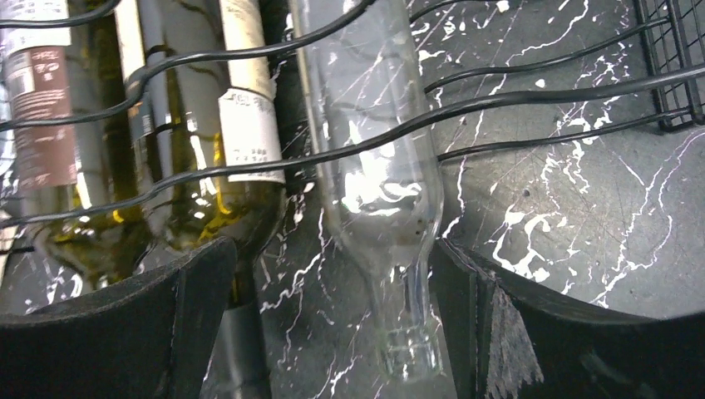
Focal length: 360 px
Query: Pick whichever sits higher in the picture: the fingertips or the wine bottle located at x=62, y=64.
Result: the wine bottle located at x=62, y=64
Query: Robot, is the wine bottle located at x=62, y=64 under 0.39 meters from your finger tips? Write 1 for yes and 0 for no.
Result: 1
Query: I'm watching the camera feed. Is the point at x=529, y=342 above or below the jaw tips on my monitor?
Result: below
